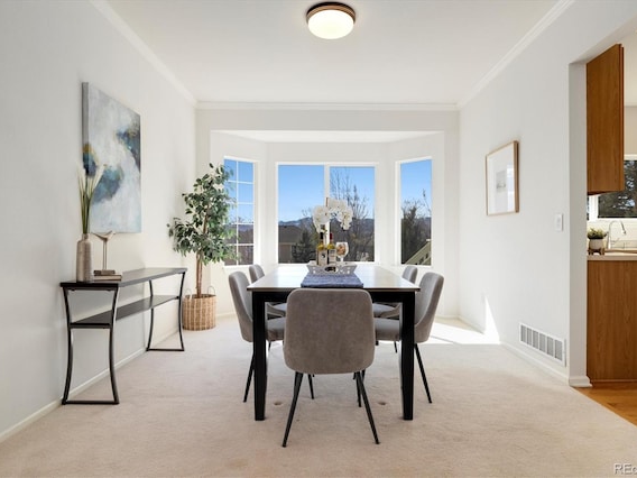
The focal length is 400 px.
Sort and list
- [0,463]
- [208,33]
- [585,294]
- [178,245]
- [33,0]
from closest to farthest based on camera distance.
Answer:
1. [0,463]
2. [33,0]
3. [585,294]
4. [208,33]
5. [178,245]

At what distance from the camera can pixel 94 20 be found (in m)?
2.93

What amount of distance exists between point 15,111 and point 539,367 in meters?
3.93

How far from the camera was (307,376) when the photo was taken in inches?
111

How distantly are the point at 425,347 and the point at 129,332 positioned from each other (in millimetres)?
2679

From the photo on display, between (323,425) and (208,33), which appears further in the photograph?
(208,33)

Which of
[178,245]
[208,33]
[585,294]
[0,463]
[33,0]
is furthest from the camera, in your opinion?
[178,245]

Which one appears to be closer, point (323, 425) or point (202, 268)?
point (323, 425)

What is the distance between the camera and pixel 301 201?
6070 millimetres

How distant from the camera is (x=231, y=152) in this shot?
5.50 m

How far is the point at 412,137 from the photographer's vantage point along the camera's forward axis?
18.3ft

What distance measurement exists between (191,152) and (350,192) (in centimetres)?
235

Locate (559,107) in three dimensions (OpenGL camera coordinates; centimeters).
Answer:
(180, 99, -296)

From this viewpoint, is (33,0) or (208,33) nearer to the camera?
(33,0)

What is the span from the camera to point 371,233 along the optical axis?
6018mm

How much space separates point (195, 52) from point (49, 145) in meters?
1.81

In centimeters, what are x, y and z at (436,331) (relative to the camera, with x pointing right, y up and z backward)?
(133, -104, -447)

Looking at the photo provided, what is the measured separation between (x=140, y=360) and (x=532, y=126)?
3890 millimetres

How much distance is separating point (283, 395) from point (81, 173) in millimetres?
2037

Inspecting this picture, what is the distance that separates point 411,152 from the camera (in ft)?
18.5

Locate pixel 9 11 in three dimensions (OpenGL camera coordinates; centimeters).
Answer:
(-162, 120, -214)

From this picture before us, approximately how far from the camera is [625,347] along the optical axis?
9.38 ft

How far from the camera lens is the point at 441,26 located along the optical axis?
3228 mm
